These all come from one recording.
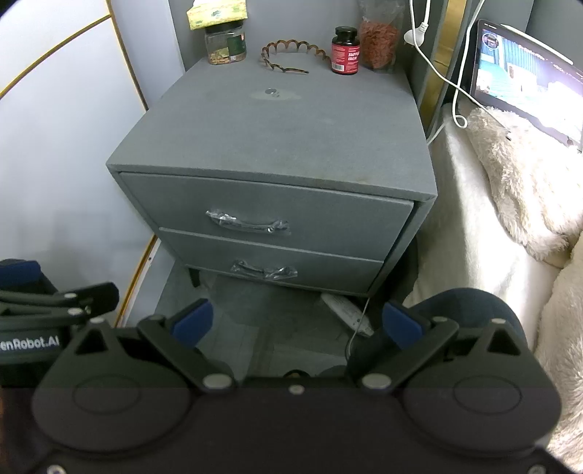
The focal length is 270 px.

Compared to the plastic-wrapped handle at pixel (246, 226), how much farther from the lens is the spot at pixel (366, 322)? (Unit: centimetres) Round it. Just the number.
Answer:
24
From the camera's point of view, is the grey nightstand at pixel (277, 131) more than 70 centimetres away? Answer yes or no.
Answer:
no
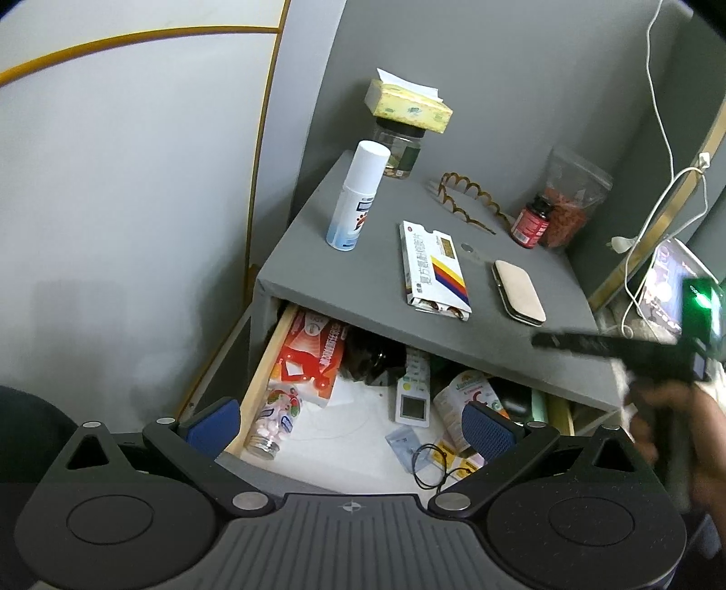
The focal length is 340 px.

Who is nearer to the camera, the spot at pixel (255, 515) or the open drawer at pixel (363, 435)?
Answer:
spot at pixel (255, 515)
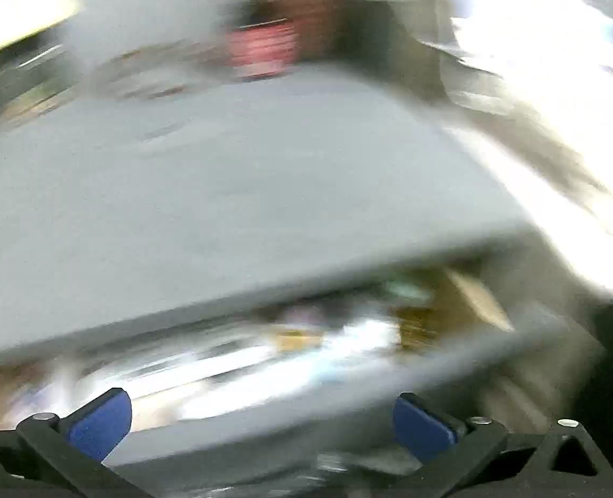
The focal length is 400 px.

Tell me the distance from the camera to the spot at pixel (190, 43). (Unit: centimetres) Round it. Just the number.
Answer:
57
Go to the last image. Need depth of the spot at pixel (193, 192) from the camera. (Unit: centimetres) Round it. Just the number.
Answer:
32
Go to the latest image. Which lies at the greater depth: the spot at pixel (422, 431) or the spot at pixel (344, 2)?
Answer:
spot at pixel (344, 2)
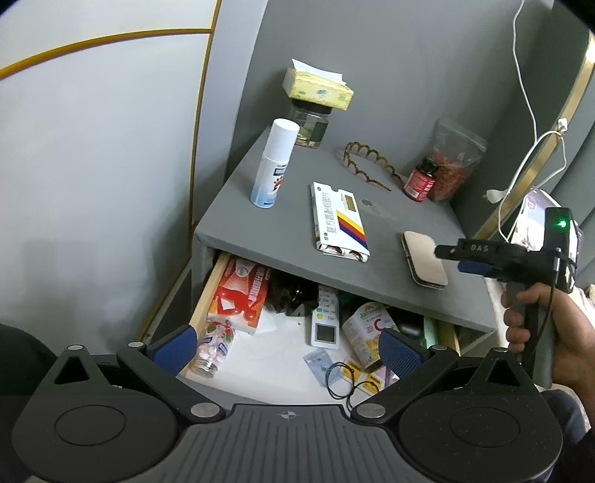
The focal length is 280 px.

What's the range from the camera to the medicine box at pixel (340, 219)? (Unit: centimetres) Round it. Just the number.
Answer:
43
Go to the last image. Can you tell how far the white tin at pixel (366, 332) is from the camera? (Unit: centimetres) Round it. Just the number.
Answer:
42
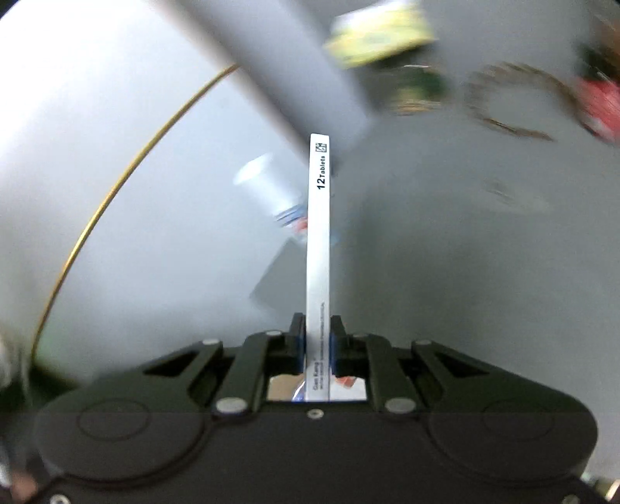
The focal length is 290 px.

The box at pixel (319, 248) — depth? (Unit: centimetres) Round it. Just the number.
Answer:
13
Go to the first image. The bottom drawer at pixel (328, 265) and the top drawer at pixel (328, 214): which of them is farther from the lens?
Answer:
bottom drawer
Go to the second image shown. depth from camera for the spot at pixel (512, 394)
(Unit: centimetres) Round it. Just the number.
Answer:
45
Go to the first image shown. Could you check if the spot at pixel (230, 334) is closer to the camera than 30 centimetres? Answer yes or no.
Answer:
no
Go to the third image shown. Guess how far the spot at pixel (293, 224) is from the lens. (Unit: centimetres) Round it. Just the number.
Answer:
30
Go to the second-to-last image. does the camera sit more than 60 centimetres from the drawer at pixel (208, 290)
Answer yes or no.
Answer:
no
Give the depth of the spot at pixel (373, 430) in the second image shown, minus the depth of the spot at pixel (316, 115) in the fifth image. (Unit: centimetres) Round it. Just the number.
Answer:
-10
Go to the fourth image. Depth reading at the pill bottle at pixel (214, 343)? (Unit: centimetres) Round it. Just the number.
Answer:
37
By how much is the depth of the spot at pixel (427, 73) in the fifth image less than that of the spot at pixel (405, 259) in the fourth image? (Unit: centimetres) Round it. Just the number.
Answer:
14
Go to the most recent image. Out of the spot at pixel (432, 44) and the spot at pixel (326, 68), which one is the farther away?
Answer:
spot at pixel (326, 68)
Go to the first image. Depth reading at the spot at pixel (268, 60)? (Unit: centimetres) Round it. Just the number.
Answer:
49
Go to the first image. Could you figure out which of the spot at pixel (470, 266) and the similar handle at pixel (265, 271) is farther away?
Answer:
similar handle at pixel (265, 271)
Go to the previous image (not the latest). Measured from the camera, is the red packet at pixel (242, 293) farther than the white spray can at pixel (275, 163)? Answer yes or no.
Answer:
yes
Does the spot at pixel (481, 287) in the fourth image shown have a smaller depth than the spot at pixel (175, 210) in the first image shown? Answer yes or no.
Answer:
no
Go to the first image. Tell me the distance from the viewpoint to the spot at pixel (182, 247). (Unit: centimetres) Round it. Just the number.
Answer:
55
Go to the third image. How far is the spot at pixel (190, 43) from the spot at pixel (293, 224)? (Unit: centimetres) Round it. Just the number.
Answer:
44
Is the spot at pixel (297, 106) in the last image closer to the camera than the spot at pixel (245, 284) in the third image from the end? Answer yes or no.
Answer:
no
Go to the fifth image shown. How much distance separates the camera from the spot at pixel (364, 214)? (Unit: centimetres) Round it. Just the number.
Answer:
34
